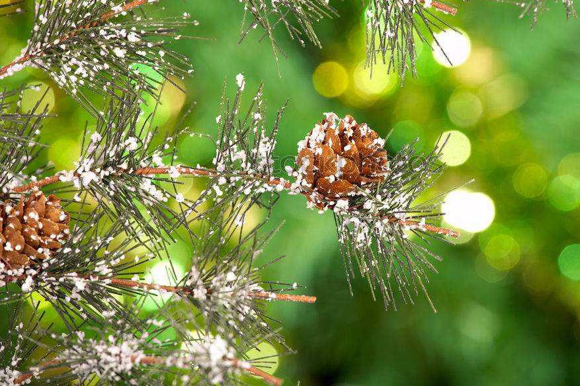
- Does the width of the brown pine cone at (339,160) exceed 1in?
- yes
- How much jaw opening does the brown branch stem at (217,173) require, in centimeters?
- It measures about 0.5cm.
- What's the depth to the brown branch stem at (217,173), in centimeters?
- 34.9cm, roughly.
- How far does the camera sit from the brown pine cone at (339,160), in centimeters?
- Close to 34.3cm.
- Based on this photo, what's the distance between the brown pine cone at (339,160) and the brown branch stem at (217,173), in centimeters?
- Estimated: 6.0cm.
